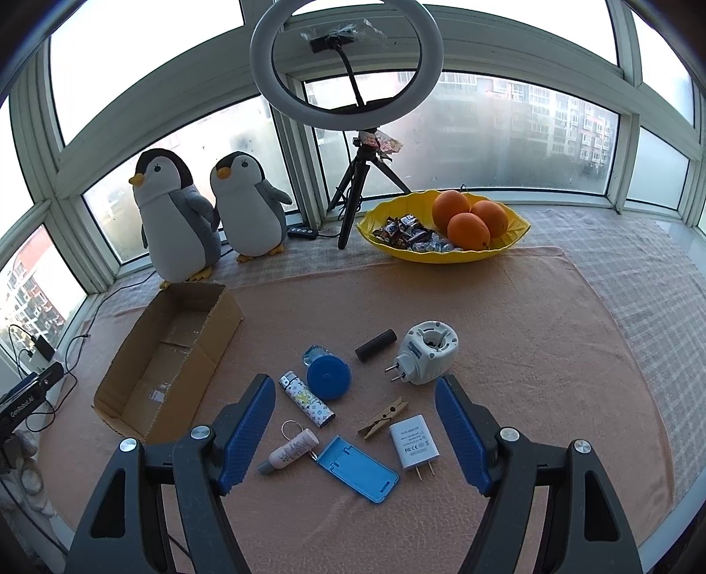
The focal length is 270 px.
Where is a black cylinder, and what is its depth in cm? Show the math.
Pixel: (388, 337)
Edges: (358, 356), (394, 333)
Size in the image = sqrt((394 - 358)^2 + (356 - 333)^2) = 43 px
Physical size: about 5.3 cm
Distance = focal length * physical size / size in the image = 270 * 5.3 / 43 = 33.3 cm
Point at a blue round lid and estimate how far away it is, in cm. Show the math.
Pixel: (327, 375)
Edges: (310, 365), (346, 389)
Size in the image = sqrt((346 - 310)^2 + (389 - 365)^2) = 43 px
Physical size: about 4.9 cm
Distance = focal length * physical size / size in the image = 270 * 4.9 / 43 = 30.8 cm
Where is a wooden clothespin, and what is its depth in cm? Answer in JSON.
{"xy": [381, 421], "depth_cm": 26.0}
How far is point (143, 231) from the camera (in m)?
0.471
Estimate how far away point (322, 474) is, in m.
0.237
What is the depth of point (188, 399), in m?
0.279
